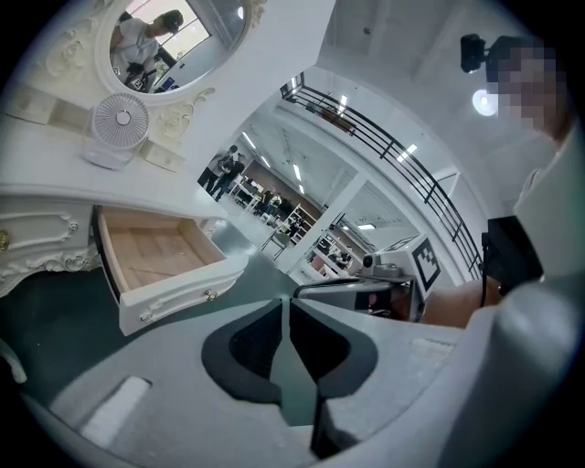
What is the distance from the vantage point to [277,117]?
2561mm

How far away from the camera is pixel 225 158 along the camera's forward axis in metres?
3.140

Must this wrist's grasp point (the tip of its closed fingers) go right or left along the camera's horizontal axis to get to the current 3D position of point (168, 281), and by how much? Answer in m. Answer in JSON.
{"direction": "left", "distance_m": 0.215}

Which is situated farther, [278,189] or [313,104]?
[278,189]

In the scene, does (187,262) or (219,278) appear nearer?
(219,278)

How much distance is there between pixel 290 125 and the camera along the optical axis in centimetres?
255.3

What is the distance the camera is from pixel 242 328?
63 mm

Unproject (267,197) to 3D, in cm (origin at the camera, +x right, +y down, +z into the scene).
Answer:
(-77.9, -115.9, 445.6)

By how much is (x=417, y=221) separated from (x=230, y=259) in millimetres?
3327

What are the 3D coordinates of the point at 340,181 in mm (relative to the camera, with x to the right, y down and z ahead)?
(1337, -1390, 3482)

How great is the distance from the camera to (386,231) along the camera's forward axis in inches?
135.90

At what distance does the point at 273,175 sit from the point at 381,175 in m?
3.413

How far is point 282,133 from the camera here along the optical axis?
134.34 inches

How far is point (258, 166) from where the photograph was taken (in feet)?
15.152

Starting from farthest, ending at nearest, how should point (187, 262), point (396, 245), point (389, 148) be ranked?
point (389, 148), point (187, 262), point (396, 245)

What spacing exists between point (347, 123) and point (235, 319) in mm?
3773

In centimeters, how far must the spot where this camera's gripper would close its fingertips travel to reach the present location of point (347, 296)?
5.0

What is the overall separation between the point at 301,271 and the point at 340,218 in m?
1.742

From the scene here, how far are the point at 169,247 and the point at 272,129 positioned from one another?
14.102 ft

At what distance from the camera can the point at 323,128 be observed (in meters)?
2.372

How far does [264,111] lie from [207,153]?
2990 mm

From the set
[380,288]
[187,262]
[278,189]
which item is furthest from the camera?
[278,189]

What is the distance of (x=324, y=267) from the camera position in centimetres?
351.3

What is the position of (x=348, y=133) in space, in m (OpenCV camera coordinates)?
(1.279, -2.194, 2.544)

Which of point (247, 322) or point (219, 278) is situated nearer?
point (247, 322)

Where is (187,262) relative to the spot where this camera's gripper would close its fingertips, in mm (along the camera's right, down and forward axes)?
(-337, 43, 267)

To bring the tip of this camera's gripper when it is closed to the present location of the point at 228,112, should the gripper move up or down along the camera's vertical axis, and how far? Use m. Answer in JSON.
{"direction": "up", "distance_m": 0.728}
